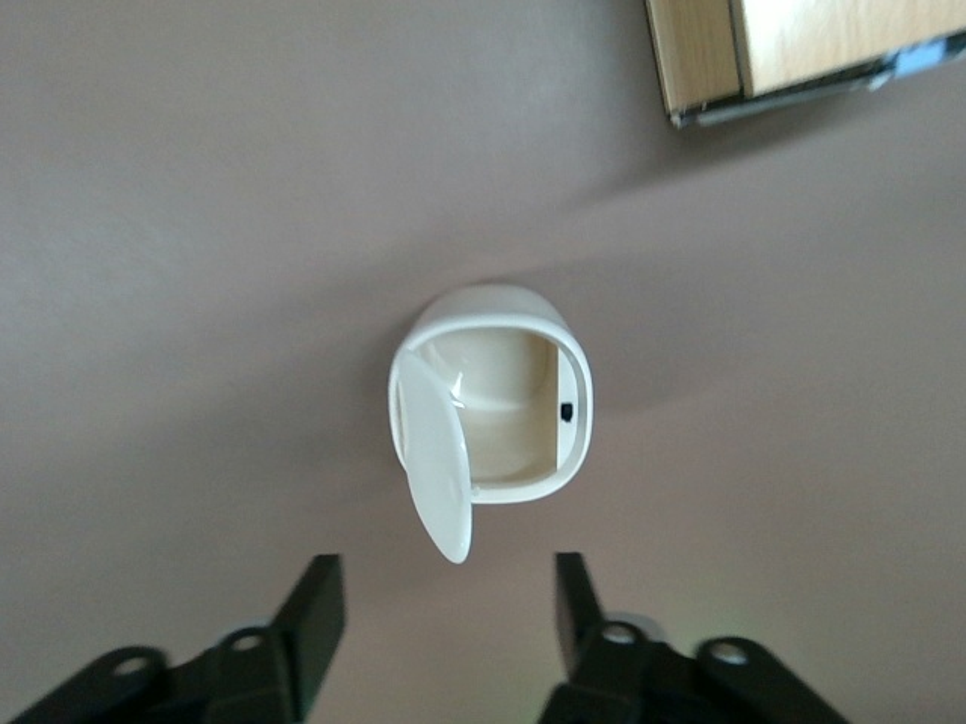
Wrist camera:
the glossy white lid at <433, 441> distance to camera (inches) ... 15.1
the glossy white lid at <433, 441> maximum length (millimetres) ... 134
